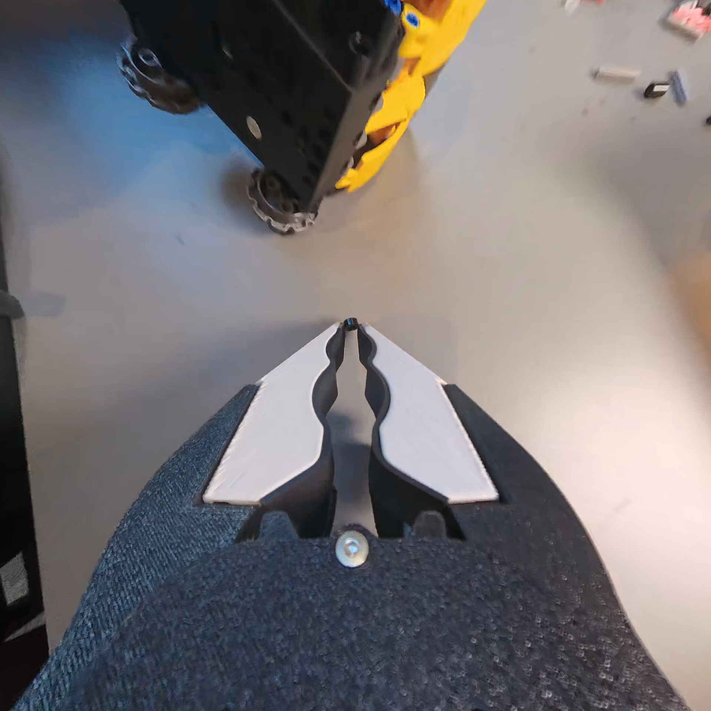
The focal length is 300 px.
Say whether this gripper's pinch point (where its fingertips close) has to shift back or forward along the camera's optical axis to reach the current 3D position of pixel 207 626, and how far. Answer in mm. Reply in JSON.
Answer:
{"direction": "back", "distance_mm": 110}

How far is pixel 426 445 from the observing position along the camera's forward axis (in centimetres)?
7.5

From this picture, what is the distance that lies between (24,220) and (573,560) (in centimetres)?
30.0

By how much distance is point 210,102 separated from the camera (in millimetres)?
132

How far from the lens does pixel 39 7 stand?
0.214 metres

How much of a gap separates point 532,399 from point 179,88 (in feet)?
0.764

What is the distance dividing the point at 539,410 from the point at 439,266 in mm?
92

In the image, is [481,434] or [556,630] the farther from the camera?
[481,434]

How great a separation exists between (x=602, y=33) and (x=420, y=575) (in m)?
0.314

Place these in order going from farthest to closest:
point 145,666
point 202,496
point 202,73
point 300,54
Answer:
point 202,73 > point 300,54 > point 202,496 > point 145,666

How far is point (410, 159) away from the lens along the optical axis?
180mm

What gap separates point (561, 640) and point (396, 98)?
0.602 ft

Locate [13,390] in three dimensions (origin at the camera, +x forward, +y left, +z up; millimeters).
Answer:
(172, 198, -20)

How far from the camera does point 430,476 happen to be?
6.8 cm

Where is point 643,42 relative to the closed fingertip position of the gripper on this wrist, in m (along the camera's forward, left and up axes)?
(0.034, -0.180, 0.181)

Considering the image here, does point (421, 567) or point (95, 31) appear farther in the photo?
point (95, 31)

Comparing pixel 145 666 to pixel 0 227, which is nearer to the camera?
pixel 145 666

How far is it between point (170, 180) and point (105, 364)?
0.117 meters

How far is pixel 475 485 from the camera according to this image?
0.066 m

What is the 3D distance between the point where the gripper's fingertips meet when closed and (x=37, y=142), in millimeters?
244

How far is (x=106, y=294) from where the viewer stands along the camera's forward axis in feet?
0.567

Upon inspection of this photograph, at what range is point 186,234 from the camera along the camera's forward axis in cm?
17.8

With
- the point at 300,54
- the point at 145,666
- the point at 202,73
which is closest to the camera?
the point at 145,666

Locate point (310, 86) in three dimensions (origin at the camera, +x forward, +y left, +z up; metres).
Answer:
(0.094, 0.014, 0.085)

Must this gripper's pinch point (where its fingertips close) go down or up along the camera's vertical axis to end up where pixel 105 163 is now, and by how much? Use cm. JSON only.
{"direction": "up", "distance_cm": 10.7}

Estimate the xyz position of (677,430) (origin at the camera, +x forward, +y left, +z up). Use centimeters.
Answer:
(14.6, -15.8, -3.7)

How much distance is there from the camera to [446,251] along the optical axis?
169mm
